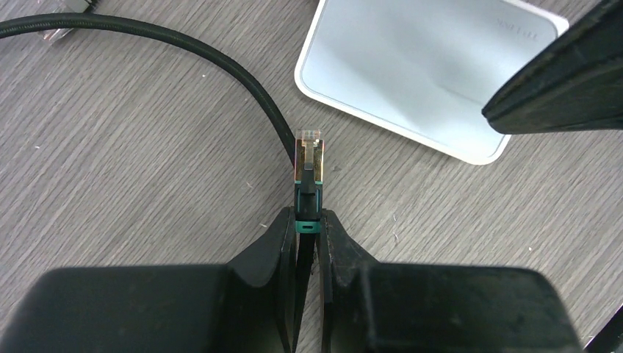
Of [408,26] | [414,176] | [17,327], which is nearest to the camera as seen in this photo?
[17,327]

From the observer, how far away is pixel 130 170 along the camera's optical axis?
6.60 inches

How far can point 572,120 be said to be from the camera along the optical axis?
0.08 metres

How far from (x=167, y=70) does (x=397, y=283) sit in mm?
174

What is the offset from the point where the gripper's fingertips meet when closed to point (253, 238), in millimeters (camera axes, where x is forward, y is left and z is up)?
(19, 27, -14)

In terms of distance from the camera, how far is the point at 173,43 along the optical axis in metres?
0.17

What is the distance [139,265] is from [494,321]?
183 millimetres

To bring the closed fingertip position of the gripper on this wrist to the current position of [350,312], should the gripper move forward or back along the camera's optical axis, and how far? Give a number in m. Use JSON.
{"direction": "back", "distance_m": 0.105}

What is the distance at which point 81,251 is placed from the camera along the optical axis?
16.7 centimetres

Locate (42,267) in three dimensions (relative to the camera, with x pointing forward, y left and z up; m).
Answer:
(0.167, 0.143, -0.048)

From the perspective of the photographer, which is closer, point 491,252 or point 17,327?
point 17,327

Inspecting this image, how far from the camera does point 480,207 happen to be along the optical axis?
0.556 feet

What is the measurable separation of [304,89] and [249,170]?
51 mm

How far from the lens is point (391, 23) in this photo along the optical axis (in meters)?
0.15

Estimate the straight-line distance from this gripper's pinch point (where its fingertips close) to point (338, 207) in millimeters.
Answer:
26

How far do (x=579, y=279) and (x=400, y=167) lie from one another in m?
0.12

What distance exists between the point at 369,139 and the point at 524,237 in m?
0.10

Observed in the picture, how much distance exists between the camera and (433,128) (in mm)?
151

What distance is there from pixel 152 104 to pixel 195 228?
0.07 m

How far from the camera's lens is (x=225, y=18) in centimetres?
16.8

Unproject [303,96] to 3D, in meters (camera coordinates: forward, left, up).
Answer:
(0.169, 0.004, 0.043)

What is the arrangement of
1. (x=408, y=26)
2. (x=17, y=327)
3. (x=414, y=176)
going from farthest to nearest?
(x=414, y=176), (x=408, y=26), (x=17, y=327)

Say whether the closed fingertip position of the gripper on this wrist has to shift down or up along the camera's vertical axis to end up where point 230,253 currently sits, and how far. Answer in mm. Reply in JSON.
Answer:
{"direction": "down", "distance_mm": 22}

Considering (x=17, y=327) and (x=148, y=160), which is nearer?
(x=17, y=327)

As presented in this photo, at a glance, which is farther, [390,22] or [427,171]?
[427,171]

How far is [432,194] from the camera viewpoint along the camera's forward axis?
0.17 m

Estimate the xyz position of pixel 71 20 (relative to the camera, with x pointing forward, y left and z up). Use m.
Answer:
(0.162, 0.123, 0.081)
